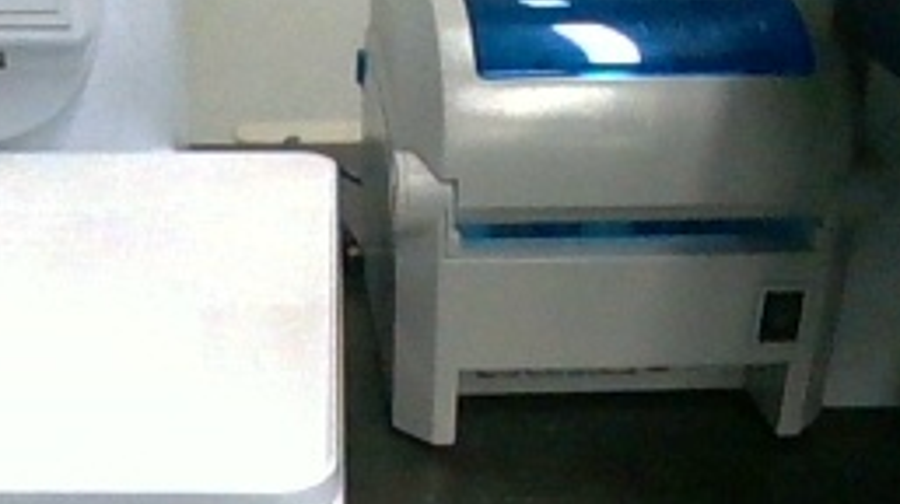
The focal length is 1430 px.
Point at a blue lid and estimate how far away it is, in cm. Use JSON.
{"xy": [555, 8], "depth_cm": 51.9}
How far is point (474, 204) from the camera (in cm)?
51.5
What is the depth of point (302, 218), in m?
0.552
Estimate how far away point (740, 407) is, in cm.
60.0
